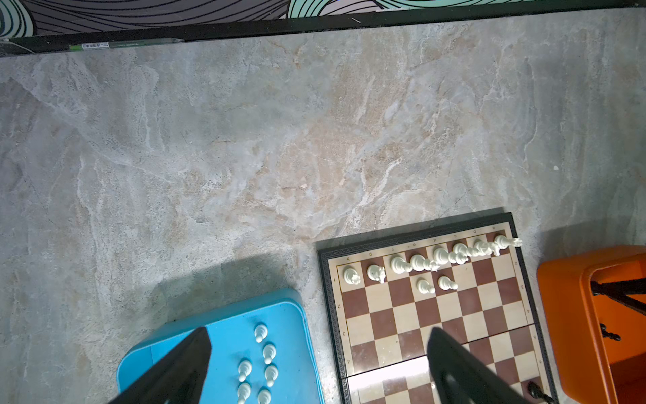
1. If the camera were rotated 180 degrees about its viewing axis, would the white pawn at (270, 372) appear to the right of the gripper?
Yes.
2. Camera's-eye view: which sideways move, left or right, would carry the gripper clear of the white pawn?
Right.
